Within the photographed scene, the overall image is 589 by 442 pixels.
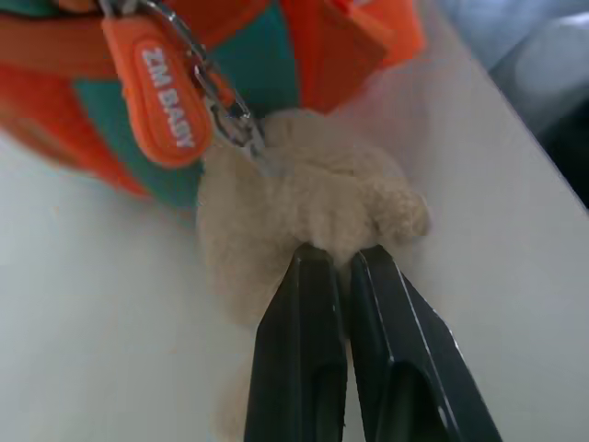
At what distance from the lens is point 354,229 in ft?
0.274

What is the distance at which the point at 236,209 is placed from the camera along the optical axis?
9.8 cm

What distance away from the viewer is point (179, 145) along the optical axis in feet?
0.222

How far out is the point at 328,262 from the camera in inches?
3.01

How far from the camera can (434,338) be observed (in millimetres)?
62

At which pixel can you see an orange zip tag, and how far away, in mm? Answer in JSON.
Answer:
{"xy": [161, 97], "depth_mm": 64}

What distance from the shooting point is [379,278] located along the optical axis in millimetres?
72

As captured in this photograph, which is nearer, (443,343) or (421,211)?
(443,343)

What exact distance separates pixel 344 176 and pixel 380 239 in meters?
0.018

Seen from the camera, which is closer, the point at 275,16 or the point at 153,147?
the point at 153,147

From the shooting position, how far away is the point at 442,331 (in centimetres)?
6.3

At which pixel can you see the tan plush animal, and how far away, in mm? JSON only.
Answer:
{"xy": [313, 197], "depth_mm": 89}

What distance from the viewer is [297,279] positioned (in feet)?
0.237

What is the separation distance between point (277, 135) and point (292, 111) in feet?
0.040

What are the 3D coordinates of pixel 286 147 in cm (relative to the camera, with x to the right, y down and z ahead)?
(-0.2, -2.0, 9.7)

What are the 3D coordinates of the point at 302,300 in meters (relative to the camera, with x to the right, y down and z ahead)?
(0.001, 0.015, 0.068)

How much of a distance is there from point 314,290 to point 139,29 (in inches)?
2.23

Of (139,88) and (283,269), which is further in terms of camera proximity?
(283,269)
